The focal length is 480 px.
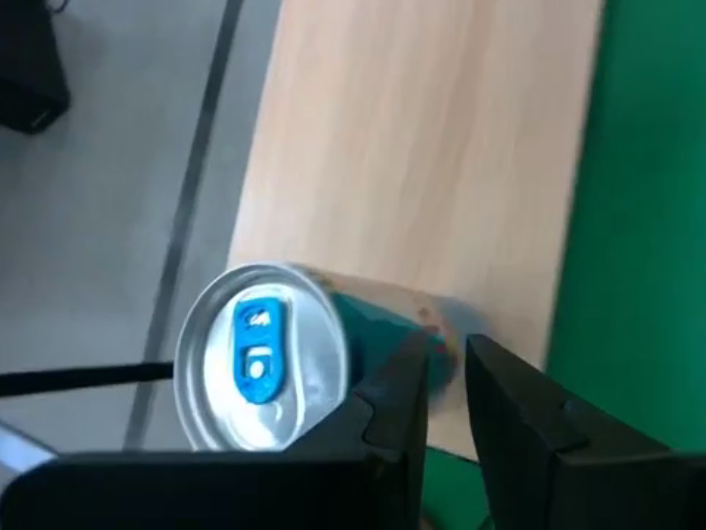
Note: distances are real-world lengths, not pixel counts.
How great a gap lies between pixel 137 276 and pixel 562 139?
1.710m

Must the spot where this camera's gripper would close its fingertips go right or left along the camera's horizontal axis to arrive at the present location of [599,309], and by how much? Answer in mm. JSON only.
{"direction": "right", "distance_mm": 106}

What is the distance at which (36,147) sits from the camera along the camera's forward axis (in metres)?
2.118

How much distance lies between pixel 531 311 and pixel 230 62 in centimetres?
163.3

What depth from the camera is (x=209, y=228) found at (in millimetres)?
1559

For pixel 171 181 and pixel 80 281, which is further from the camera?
pixel 80 281

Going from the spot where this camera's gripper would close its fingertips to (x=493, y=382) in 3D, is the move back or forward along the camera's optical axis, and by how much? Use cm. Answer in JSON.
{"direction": "back", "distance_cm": 2.8}

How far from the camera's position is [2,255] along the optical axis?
2.142 meters

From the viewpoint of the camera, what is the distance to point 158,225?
1.683 metres

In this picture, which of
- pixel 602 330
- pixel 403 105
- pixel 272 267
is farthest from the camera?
pixel 403 105

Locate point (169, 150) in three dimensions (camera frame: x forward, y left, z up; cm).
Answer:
(170.6, 62.3, 39.1)

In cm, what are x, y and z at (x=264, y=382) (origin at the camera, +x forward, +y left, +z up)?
(11.2, 2.0, -2.7)

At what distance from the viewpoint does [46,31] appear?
211.7cm

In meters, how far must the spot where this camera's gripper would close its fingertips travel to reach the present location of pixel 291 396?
0.037

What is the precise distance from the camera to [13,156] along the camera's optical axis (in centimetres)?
219.1

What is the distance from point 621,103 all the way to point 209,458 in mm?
276

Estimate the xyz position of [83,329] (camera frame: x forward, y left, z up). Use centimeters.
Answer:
(181.3, 96.6, -23.1)

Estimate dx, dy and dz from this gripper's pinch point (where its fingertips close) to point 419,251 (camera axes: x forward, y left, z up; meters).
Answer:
(0.133, -0.013, 0.027)

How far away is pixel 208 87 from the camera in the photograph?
1.649 m

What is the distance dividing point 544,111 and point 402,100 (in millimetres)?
77

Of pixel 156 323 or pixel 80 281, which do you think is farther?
pixel 80 281

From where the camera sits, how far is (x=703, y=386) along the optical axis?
20.7 centimetres

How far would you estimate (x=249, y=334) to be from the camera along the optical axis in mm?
117

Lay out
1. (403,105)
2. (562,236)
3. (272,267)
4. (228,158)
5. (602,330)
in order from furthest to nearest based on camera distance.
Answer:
(228,158)
(403,105)
(602,330)
(562,236)
(272,267)

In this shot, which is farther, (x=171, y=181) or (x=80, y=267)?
(x=80, y=267)

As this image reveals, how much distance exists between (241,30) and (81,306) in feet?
3.725

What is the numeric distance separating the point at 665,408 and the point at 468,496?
0.112 m
